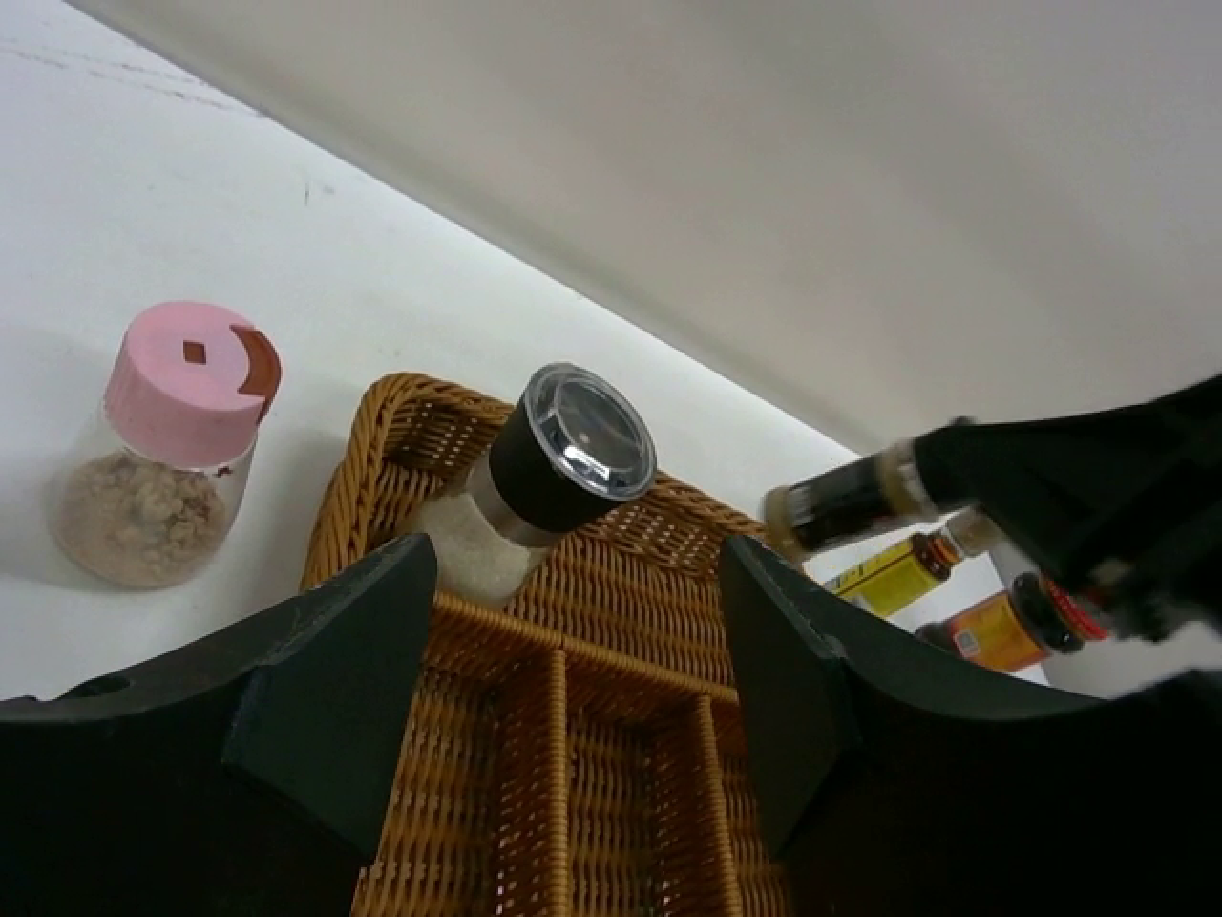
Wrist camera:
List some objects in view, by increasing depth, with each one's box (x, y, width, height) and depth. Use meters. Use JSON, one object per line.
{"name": "jar with pink lid", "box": [52, 302, 229, 286], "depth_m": 0.251}
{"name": "brown wicker basket", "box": [304, 374, 485, 543], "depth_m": 0.357}
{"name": "yellow bottle", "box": [823, 508, 178, 109], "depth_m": 0.501}

